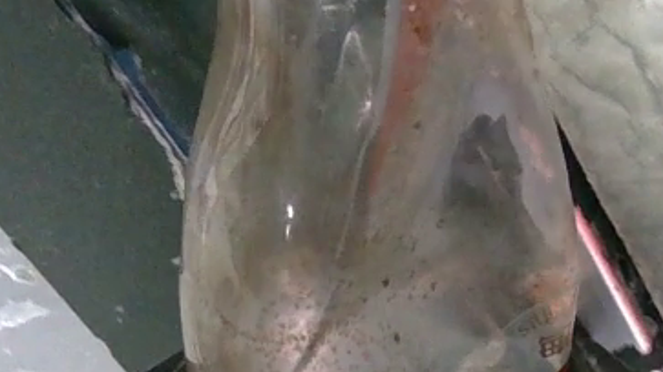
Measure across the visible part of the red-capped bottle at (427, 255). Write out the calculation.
Actual size ≈ 5.6 cm
Edges: (183, 255), (581, 255)
Size in pixels = 581 - 183 = 398 px
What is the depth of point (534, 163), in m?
0.106
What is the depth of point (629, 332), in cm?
14.3
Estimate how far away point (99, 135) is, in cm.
15.1
